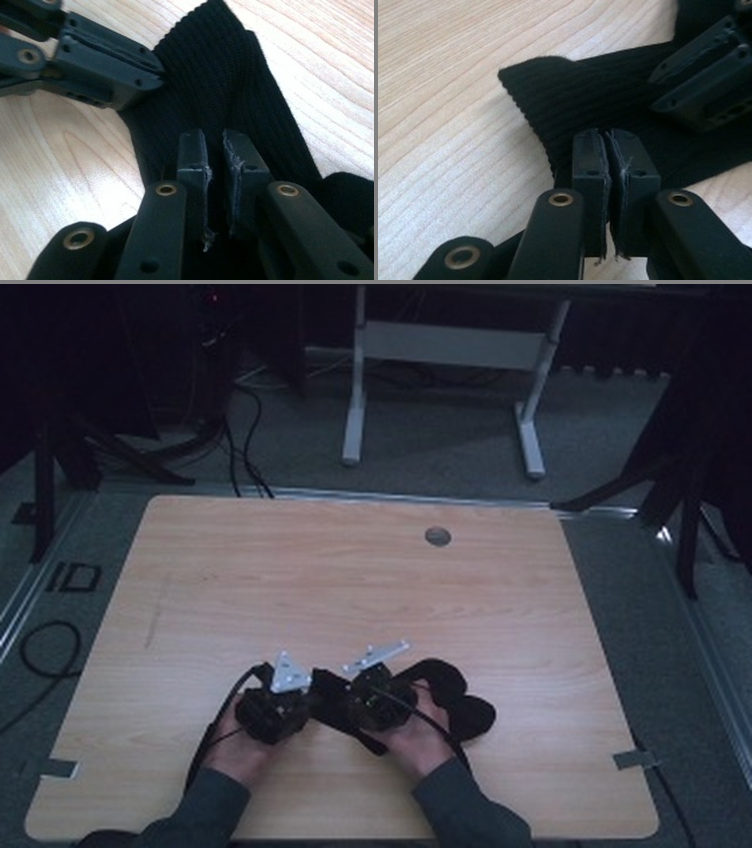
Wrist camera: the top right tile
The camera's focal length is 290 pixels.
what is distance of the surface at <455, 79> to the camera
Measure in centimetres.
14.4 cm
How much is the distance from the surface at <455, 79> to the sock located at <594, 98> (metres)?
0.075 m
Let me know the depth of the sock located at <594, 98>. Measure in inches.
4.2 in
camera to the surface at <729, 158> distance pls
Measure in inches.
4.8 in
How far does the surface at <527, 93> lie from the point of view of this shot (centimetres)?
10.6 cm
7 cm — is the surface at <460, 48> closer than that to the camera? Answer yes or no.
no
